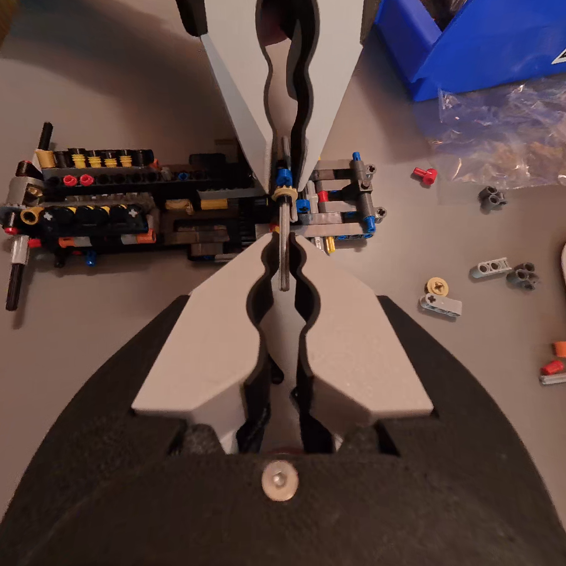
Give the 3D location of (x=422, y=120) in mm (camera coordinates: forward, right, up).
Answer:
(228, 106, 123)

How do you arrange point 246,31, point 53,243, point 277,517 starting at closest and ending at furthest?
point 277,517
point 246,31
point 53,243

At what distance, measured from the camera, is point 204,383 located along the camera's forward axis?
0.07m

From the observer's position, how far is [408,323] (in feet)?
0.28

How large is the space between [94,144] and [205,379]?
0.673ft

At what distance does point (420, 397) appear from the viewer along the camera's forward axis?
0.07 metres

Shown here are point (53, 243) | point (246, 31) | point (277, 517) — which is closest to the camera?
point (277, 517)

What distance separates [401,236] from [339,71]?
10.8 cm

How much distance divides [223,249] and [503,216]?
188 mm

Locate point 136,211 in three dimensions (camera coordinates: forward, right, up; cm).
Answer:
(15.5, -7.4, 3.7)

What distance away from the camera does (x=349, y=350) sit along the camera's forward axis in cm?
7.8

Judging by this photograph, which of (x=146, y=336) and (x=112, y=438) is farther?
(x=146, y=336)

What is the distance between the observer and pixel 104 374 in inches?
2.82

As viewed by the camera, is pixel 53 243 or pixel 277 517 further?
pixel 53 243

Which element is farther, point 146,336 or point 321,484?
point 146,336

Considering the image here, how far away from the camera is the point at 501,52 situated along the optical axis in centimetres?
20.2

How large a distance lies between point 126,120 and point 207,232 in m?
0.11

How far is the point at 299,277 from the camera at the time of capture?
0.10m

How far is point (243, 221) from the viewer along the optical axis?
7.14 inches

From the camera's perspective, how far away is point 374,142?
0.22 metres

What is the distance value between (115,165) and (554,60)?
1.077 ft

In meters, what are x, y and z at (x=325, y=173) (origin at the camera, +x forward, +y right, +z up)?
(0.195, 0.028, 0.071)

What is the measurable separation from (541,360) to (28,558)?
0.23 meters
